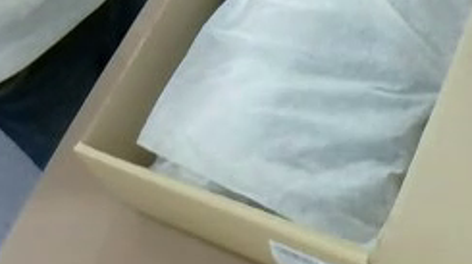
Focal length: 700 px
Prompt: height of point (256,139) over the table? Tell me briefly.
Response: Its height is 11.8 cm.

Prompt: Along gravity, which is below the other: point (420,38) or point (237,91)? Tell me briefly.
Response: Point (420,38) is lower.

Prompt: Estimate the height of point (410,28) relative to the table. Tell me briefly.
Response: Its height is 9.0 cm.

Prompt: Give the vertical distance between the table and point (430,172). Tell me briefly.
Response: Its height is 11.7 cm.

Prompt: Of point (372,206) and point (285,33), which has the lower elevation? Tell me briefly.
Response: It's point (372,206).

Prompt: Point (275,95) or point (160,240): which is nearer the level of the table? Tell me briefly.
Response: Point (160,240) is lower.

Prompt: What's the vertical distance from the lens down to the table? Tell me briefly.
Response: It's 50.7 cm up.

